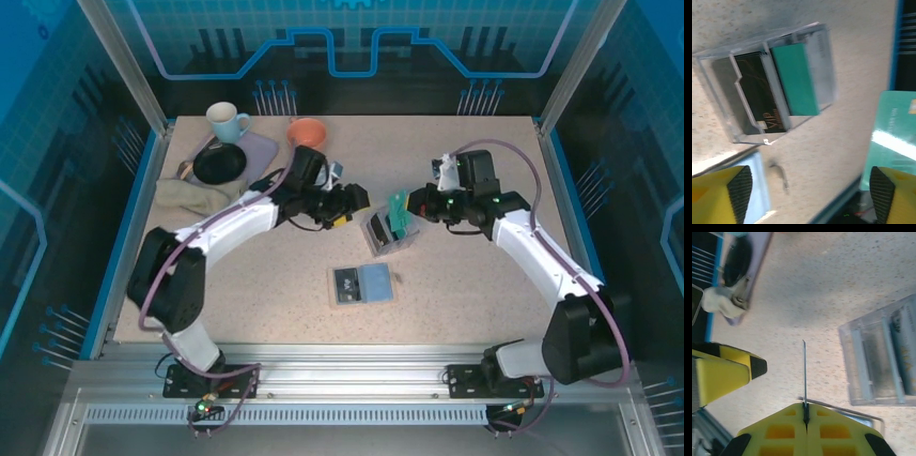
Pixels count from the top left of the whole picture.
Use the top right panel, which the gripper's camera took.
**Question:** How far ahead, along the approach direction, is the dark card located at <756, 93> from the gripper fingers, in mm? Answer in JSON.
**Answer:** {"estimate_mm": 107}

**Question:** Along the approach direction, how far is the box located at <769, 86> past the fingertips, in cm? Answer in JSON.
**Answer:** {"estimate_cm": 10.4}

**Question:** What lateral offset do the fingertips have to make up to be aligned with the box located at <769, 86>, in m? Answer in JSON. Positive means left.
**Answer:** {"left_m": 0.041}

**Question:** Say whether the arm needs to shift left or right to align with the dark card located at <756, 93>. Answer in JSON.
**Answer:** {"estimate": "left"}

